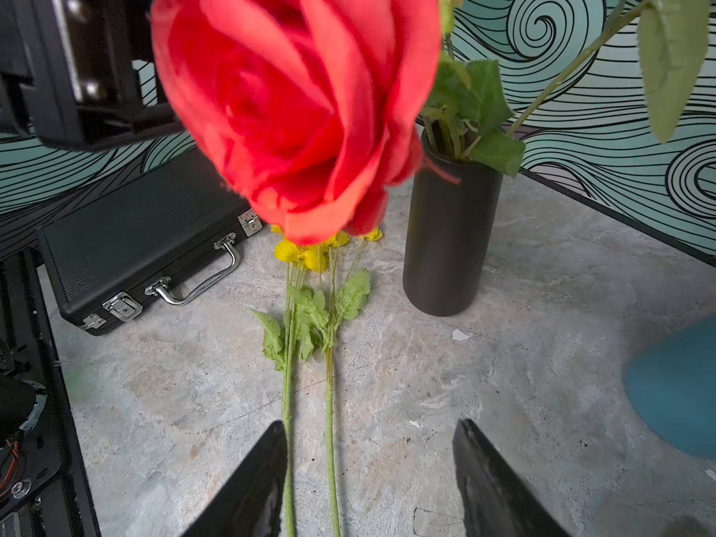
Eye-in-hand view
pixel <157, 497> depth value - 12.2 in
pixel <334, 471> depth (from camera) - 12.1 in
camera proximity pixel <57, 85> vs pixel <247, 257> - Pixel <57, 85>
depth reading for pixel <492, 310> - 15.5 in
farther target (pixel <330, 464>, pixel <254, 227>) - Pixel <254, 227>
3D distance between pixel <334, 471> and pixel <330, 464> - 0.3 in
